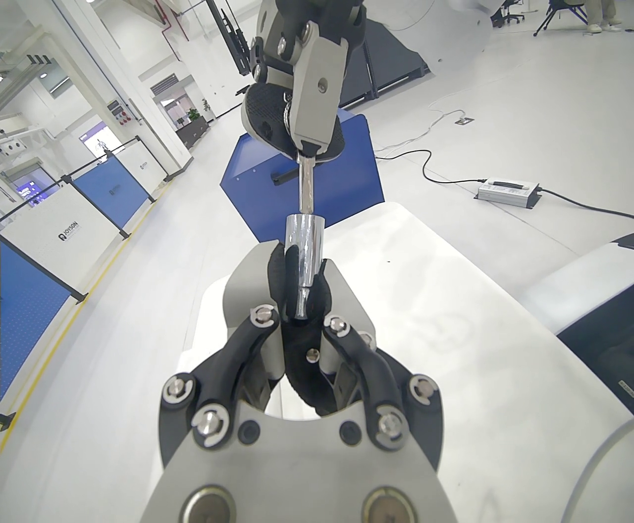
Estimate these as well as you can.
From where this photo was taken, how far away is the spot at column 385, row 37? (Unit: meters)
about 3.14 meters
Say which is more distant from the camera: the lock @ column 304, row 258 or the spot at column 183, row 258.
the spot at column 183, row 258
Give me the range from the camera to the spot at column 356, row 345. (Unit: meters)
about 0.08 meters
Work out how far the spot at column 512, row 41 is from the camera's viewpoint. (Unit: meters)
about 3.13 meters
